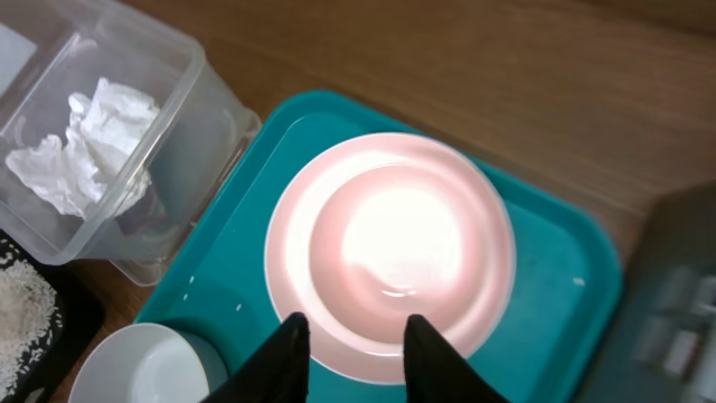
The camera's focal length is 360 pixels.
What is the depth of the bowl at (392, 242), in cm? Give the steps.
Real span: about 19.0 cm
Edges: (272, 302), (505, 209)
Apparent span = sqrt((505 - 272)^2 + (302 - 209)^2) = 251 px
Distance = focal length * real span / apparent span = 360 * 19.0 / 251 = 27.3 cm
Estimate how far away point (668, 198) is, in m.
0.26
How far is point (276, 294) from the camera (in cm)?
28.5
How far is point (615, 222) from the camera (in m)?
0.26
